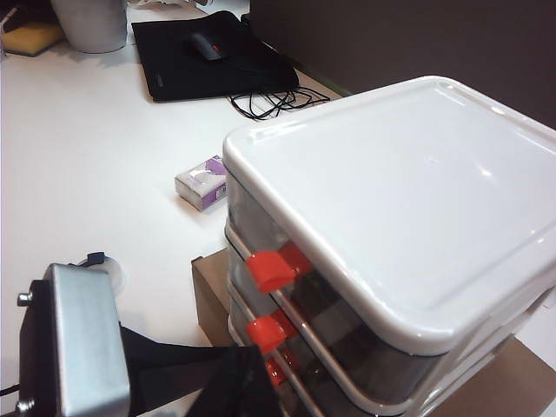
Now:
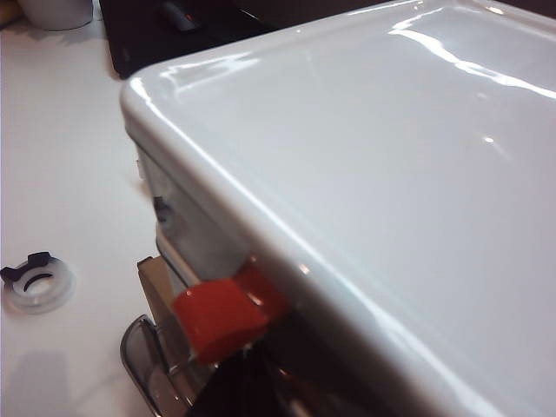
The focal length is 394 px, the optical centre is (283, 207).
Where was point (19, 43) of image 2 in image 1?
[61, 64]
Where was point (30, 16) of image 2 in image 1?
[71, 39]
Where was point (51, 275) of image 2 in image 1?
[107, 272]
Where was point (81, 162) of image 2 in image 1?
[124, 176]
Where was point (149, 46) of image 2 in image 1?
[180, 73]
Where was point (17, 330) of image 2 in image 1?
hidden
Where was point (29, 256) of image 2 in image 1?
[88, 255]
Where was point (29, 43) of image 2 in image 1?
[71, 65]
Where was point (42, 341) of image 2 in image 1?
hidden
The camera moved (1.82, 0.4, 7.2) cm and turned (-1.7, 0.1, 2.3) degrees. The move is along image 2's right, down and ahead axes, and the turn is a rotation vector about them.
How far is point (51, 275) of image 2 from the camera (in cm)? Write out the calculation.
Same point in image 1: (107, 272)
Lens distortion: small
Without the rotation = (107, 272) rotated by (1.7, -0.1, -2.3) degrees = (110, 267)
Disparity in x = 110 - 51 = 59 px
Pixels from centre = 110 - 283 = -173 px
Depth = (focal length * move right - pixels from centre * move ahead) / disparity = (394 * 1.82 - (-173) * 7.2) / 59 = (717.08 - (-1245.6)) / 59 = 1962.68 / 59 = 33.3 cm
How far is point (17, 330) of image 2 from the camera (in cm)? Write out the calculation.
Same point in image 1: hidden, so can't triangulate
Estimated depth: about 30.9 cm
